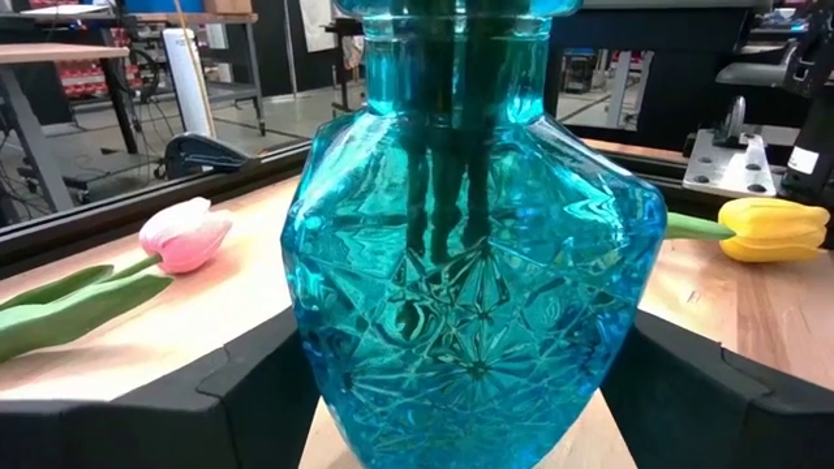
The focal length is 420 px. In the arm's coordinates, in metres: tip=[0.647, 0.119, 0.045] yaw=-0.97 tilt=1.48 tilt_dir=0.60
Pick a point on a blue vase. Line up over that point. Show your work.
Blue vase: pixel (471, 248)
Where the gripper would land: (449, 445)
Error right in the picture ≈ -0.003 m
Error up in the picture ≈ -0.027 m, ignoring height (the point only appears above the landing spot because of the viewpoint)
Picture right, in the arm's axes = (cos(yaw), sin(yaw)) = (cos(-0.97), sin(-0.97)) = (0.565, -0.825)
Picture up, in the arm's axes = (-sin(yaw), cos(yaw)) = (0.825, 0.565)
Move = error right × picture right + error up × picture up = -0.003 × (0.565, -0.825) + (-0.027) × (0.825, 0.565) = (-0.024, -0.013) m
Target = tip + move = (0.647, 0.119) + (-0.024, -0.013) = (0.623, 0.106) m
Distance to move = √((-0.024)² + (-0.013)²) = 0.027 m
Lined up already (within 0.02 m)? 0.027 ≥ 0.02, so no
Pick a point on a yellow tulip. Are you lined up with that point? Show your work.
Yellow tulip: pixel (772, 228)
Where the gripper would land: (449, 445)
Error right in the picture ≈ 0.172 m
Error up in the picture ≈ 0.106 m
Picture right, in the arm's axes = (cos(yaw), sin(yaw)) = (cos(-0.97), sin(-0.97)) = (0.565, -0.825)
Picture up, in the arm's axes = (-sin(yaw), cos(yaw)) = (0.825, 0.565)
Move = error right × picture right + error up × picture up = 0.172 × (0.565, -0.825) + 0.106 × (0.825, 0.565) = (0.185, -0.082) m
Target = tip + move = (0.647, 0.119) + (0.185, -0.082) = (0.832, 0.037) m
Distance to move = √(0.185² + (-0.082)²) = 0.202 m
Lined up (within 0.02 m)? 0.202 ≥ 0.02, so no
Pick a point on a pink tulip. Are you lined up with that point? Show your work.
Pink tulip: pixel (185, 235)
Where the gripper would land: (449, 445)
Error right in the picture ≈ -0.128 m
Error up in the picture ≈ 0.103 m
Picture right, in the arm's axes = (cos(yaw), sin(yaw)) = (cos(-0.97), sin(-0.97)) = (0.565, -0.825)
Picture up, in the arm's axes = (-sin(yaw), cos(yaw)) = (0.825, 0.565)
Move = error right × picture right + error up × picture up = -0.128 × (0.565, -0.825) + 0.103 × (0.825, 0.565) = (0.013, 0.164) m
Target = tip + move = (0.647, 0.119) + (0.013, 0.164) = (0.660, 0.283) m
Distance to move = √(0.013² + 0.164²) = 0.165 m
Lined up (within 0.02 m)? 0.165 ≥ 0.02, so no
